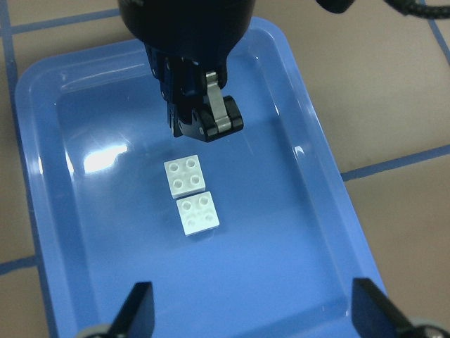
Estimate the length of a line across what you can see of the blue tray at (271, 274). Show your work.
True size ≈ 26.4 cm
Edge pixels: (36, 225), (337, 171)
Apparent size = sqrt((337 - 36)^2 + (225 - 171)^2) = 306 px
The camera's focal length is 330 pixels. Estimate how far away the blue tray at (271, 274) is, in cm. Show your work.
Depth = focal length * true size / apparent size = 330 * 26.4 / 306 = 28.5 cm
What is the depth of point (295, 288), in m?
0.304
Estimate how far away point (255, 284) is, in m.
0.301
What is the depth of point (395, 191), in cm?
33.7
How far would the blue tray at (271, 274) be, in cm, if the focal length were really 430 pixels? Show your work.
Depth = focal length * true size / apparent size = 430 * 26.4 / 306 = 37.1 cm
